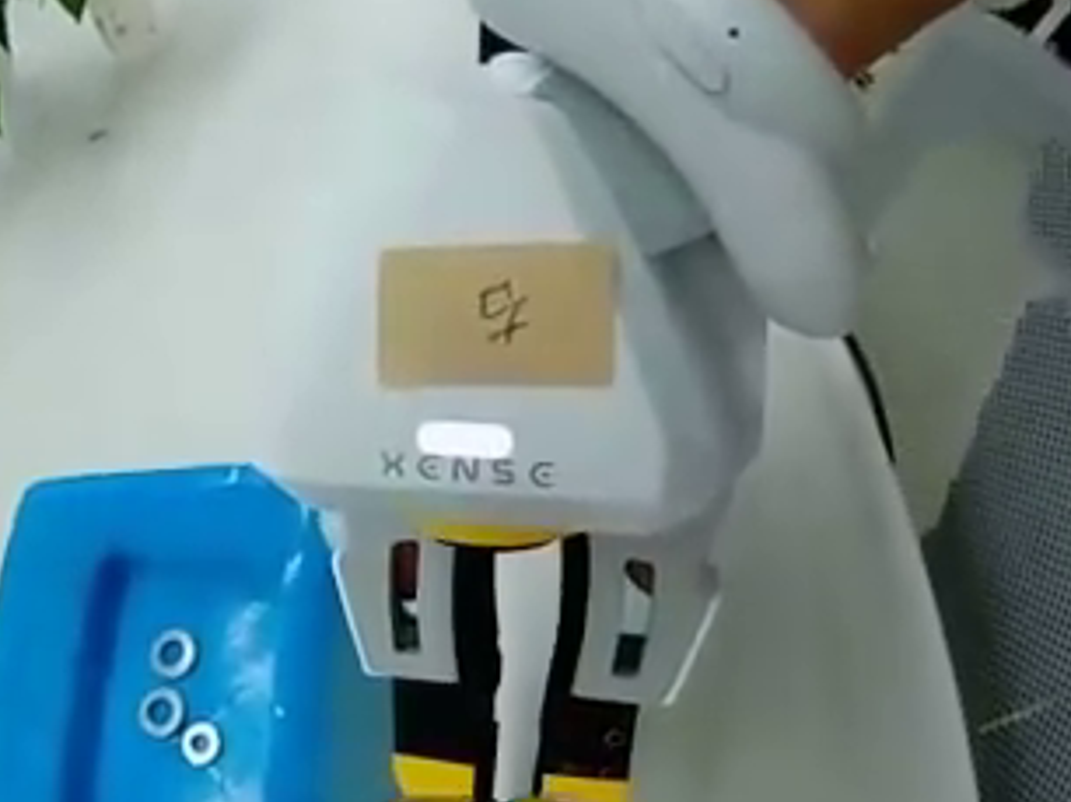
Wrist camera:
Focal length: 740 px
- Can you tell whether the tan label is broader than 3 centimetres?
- No
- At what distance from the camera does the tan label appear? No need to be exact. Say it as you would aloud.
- Eight centimetres
